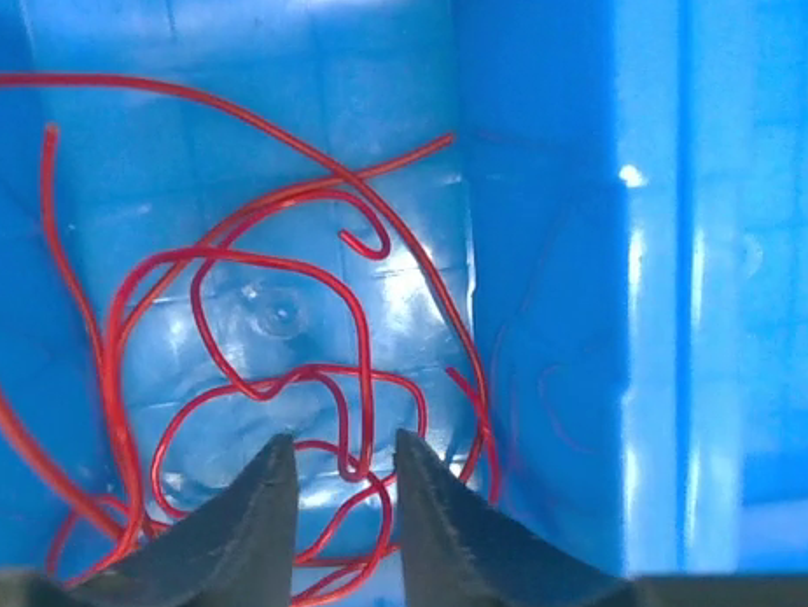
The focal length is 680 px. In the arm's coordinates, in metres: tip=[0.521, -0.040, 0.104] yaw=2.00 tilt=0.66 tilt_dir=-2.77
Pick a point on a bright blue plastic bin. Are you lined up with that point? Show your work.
Bright blue plastic bin: pixel (558, 284)
Going straight down, the gripper lands at: (337, 362)
Gap right in the picture ≈ 0.045 m
Gap up in the picture ≈ 0.034 m
Picture right, in the arm's axes = (cos(yaw), sin(yaw)) = (cos(2.00), sin(2.00)) = (-0.416, 0.909)
Picture up, in the arm's axes = (-sin(yaw), cos(yaw)) = (-0.909, -0.416)
Move = gap right × picture right + gap up × picture up = 0.045 × (-0.416, 0.909) + 0.034 × (-0.909, -0.416) = (-0.050, 0.027) m
Target = tip + move = (0.521, -0.040) + (-0.050, 0.027) = (0.471, -0.013) m
Length of the move = √((-0.050)² + 0.027²) = 0.057 m
Lined up (within 0.02 m)? 0.057 ≥ 0.02, so no
